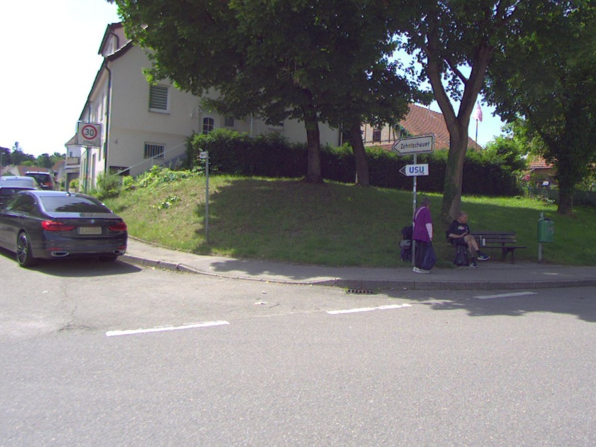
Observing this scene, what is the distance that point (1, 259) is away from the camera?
10436mm

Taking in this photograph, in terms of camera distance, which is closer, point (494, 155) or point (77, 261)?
point (77, 261)

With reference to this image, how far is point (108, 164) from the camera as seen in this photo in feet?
66.0

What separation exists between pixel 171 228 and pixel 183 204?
2336 mm

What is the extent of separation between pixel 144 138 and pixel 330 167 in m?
8.71

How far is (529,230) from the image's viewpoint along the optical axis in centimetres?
1481

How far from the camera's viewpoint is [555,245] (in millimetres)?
13401

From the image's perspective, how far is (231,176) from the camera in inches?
758

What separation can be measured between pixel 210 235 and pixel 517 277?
7.54m

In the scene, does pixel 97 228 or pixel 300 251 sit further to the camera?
pixel 300 251

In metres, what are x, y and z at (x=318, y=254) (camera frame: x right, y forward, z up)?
(0.47, 11.29, -0.69)

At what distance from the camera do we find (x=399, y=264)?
1077 centimetres

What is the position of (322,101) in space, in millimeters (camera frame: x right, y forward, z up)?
(926, 17896, 4365)

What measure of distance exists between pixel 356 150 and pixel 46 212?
1301 centimetres

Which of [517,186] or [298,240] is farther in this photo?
[517,186]

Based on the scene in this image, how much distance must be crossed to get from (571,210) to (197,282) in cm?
1674

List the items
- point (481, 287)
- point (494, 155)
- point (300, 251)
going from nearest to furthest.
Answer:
1. point (481, 287)
2. point (300, 251)
3. point (494, 155)

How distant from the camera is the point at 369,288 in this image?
903 cm

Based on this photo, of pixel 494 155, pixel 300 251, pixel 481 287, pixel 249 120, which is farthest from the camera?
pixel 494 155

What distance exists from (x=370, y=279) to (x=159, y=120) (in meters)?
16.4

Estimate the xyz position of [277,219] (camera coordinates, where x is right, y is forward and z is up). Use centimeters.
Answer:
(-58, 1429, 13)

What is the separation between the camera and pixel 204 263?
10.8 meters

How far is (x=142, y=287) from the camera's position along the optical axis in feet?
27.8
